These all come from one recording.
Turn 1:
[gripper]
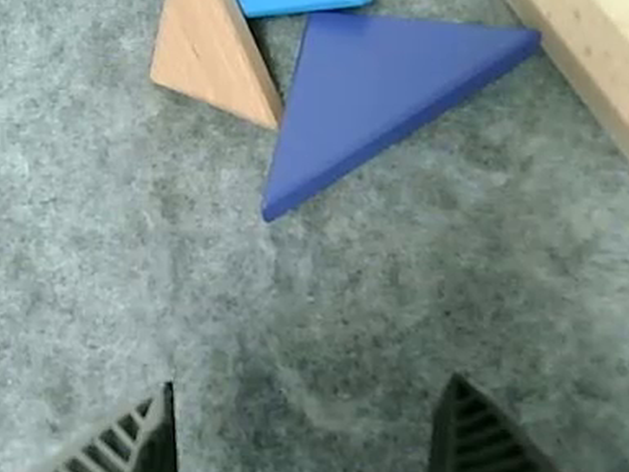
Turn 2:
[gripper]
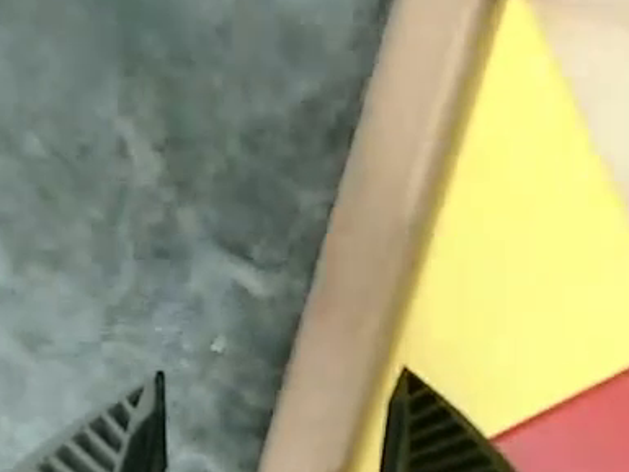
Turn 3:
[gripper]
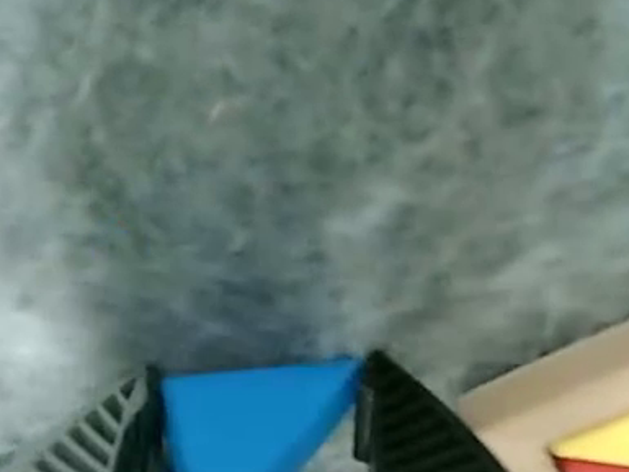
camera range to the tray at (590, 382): 12 cm
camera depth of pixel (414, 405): 11 cm
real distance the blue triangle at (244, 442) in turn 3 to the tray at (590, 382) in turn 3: 5 cm
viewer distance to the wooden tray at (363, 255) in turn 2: 14 cm
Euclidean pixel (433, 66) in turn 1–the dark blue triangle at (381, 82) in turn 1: 1 cm
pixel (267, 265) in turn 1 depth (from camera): 14 cm
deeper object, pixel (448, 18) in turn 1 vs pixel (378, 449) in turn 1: pixel (448, 18) in turn 1
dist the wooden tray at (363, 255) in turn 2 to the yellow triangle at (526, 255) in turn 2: 3 cm
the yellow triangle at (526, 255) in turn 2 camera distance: 14 cm
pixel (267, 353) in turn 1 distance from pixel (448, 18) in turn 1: 7 cm
